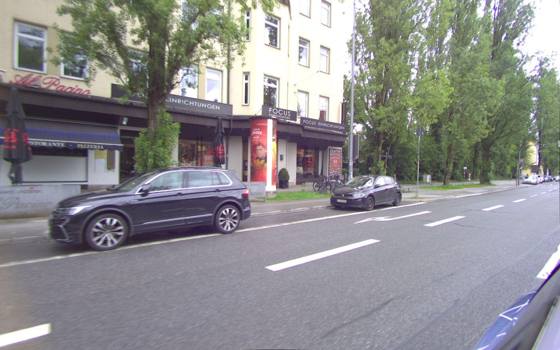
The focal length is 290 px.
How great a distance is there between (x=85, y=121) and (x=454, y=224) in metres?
17.0

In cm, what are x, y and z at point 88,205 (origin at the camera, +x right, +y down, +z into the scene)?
(-358, 62, 551)

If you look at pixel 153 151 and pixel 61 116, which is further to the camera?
pixel 61 116

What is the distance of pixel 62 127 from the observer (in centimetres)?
1397

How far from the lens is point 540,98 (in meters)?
34.2

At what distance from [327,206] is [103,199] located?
921 centimetres

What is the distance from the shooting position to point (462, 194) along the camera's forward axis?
20380mm

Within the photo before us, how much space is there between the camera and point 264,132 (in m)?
14.9

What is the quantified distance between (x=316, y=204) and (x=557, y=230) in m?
7.60

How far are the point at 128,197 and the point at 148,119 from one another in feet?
20.9

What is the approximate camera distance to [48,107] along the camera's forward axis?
1386 centimetres

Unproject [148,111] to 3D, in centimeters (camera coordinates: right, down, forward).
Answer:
(-503, -226, 1140)

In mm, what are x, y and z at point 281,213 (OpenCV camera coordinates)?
(203, 1543, 11100)

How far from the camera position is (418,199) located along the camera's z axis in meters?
15.7

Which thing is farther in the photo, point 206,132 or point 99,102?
point 206,132

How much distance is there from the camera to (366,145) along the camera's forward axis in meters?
34.7

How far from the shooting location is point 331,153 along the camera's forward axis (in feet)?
87.6

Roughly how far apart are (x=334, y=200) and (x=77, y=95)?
13938 mm

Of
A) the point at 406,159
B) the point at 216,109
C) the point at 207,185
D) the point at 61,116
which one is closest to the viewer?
the point at 207,185

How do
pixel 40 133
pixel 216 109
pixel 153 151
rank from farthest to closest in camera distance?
pixel 216 109
pixel 40 133
pixel 153 151

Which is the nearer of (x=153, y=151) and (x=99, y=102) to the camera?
(x=153, y=151)

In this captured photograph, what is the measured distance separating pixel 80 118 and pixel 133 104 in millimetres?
2696

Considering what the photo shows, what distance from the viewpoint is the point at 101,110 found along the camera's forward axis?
14595mm
